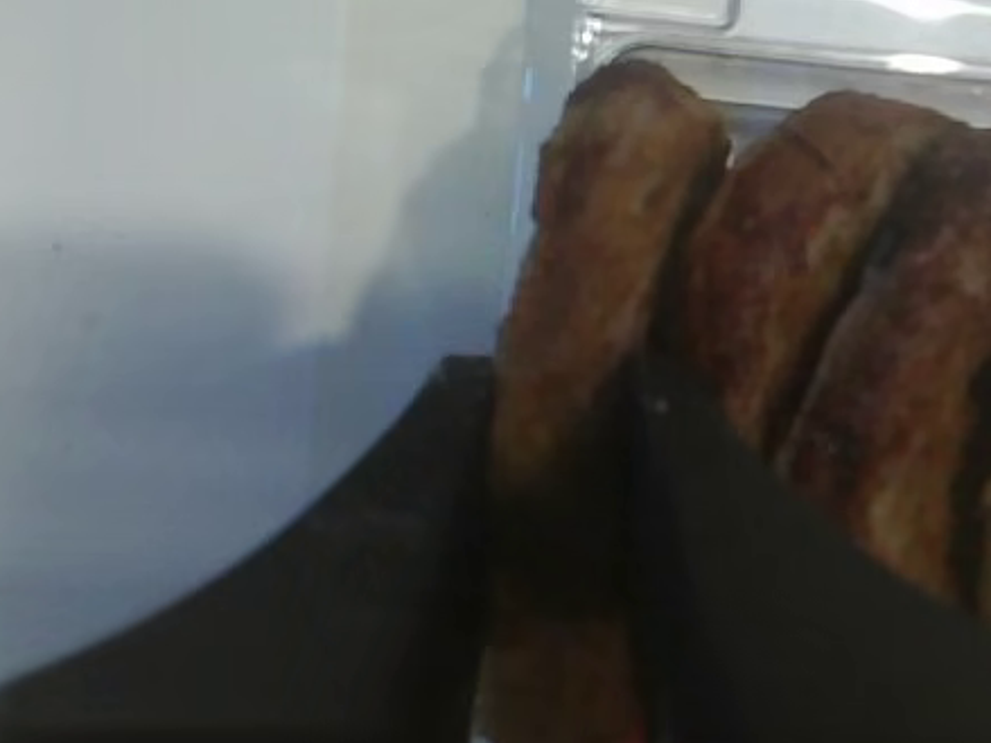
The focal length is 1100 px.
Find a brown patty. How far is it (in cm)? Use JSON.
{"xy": [766, 276], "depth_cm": 12.9}
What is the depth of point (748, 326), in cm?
12.8
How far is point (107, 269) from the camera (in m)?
0.192
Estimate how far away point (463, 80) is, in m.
0.190
